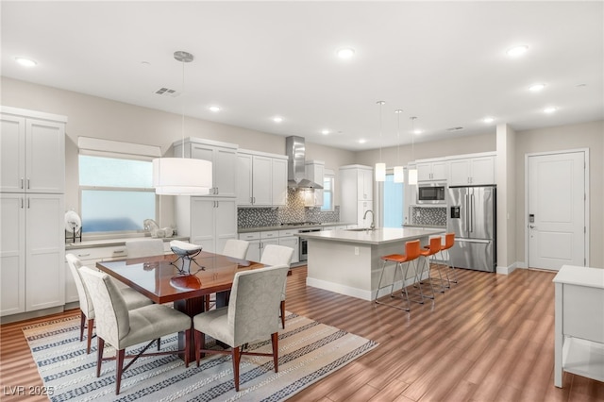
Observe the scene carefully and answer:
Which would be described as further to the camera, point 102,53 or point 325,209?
point 325,209

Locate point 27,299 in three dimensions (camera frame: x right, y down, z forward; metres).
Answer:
(-3.17, 1.14, 3.63)

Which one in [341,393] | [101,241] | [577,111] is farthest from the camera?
[577,111]

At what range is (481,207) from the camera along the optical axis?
6.21 metres

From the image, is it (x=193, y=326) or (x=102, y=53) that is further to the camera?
(x=102, y=53)

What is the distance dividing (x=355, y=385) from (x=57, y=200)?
3942 mm

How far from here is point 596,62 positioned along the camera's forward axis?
11.2 ft

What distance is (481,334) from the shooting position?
327 cm

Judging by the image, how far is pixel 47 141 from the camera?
3764 millimetres

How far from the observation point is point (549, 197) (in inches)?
246

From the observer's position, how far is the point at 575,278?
2.32 metres

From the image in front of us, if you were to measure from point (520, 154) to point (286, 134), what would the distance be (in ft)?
16.3

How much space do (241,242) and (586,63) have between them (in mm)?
4388

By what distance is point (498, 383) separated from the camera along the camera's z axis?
2.39 metres

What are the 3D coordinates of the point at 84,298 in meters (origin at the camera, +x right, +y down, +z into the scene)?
(-1.90, 0.85, 2.75)

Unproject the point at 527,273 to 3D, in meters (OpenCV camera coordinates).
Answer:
(4.38, 1.40, 6.11)

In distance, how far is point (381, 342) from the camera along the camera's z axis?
309 cm

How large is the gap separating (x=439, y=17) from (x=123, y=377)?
382 centimetres

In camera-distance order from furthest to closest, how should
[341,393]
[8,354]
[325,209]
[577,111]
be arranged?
1. [325,209]
2. [577,111]
3. [8,354]
4. [341,393]

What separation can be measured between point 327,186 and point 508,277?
14.3 ft

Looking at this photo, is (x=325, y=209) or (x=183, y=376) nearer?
(x=183, y=376)

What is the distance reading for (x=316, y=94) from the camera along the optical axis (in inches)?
175

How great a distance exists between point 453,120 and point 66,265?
21.0 feet
